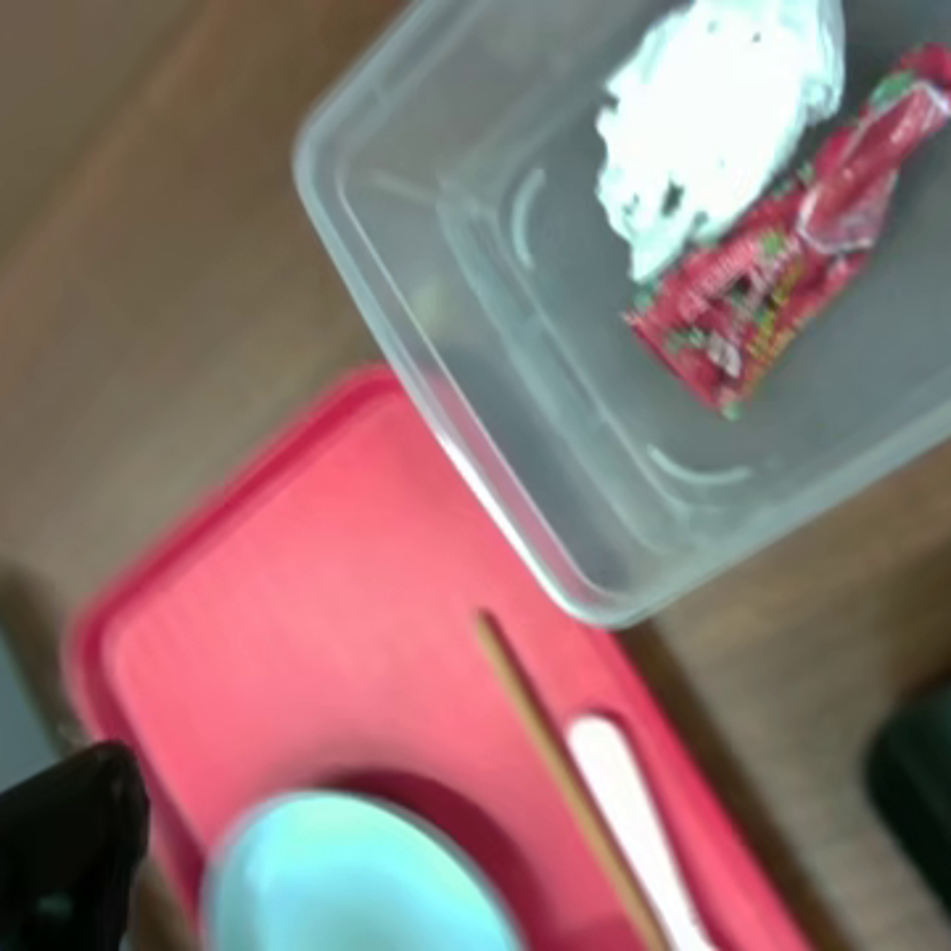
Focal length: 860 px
Would a 100 mm advance of the TCP along its approach vector fall short of the pale blue bowl at pixel column 342, row 875? (Y/N) Answer: Y.
To aim at the pale blue bowl at pixel column 342, row 875, where should the TCP go, across and up or down (mm)? Digits only. Positive means right and up. Answer: (-107, -287)
